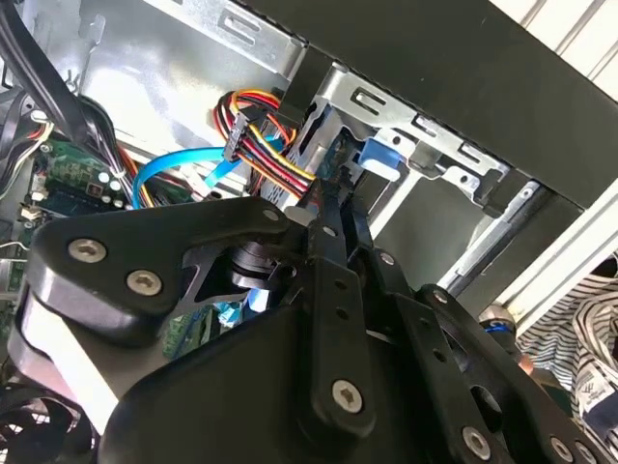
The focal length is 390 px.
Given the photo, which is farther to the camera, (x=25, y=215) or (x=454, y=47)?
(x=25, y=215)

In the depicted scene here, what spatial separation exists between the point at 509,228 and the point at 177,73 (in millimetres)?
239

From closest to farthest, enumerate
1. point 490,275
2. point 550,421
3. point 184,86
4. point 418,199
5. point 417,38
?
point 550,421
point 417,38
point 490,275
point 418,199
point 184,86

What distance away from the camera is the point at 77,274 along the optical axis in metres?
0.065

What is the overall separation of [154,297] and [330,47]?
88 mm

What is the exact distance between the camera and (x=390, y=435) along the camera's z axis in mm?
68

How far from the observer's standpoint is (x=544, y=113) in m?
0.131

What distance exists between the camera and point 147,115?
288mm

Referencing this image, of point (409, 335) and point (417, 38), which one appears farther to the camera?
point (417, 38)

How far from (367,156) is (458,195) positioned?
3.36 inches

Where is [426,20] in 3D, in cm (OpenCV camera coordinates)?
(3.5, -6.2, 11.2)

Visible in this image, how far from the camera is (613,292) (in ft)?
2.140

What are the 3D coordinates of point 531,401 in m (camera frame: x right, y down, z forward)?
(0.052, 0.040, 0.088)

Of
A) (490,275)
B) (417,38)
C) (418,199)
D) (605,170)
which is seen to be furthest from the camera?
(418,199)

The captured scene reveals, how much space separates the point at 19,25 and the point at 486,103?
0.173 meters

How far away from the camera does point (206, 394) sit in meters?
0.060

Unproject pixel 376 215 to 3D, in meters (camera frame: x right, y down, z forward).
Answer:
(0.031, -0.007, 0.172)

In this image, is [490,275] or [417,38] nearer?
[417,38]

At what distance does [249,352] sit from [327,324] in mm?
16

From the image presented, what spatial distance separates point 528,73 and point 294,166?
8.8cm

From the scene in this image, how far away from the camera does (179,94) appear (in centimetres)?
28.1

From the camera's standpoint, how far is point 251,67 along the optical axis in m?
0.276

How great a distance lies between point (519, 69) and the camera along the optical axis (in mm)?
122
